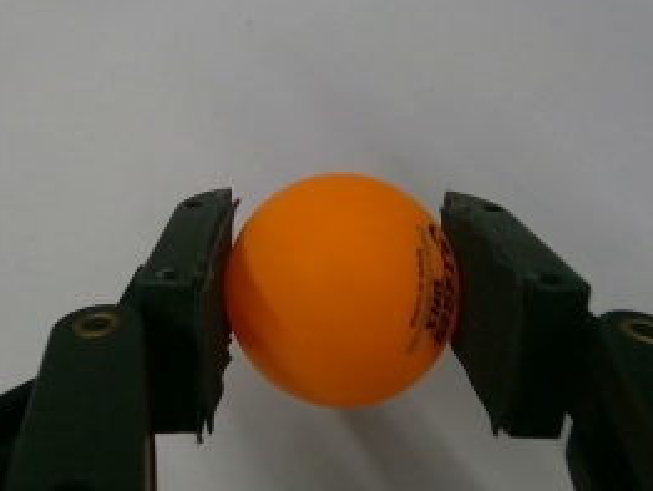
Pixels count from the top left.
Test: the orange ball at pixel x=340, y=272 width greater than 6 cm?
No

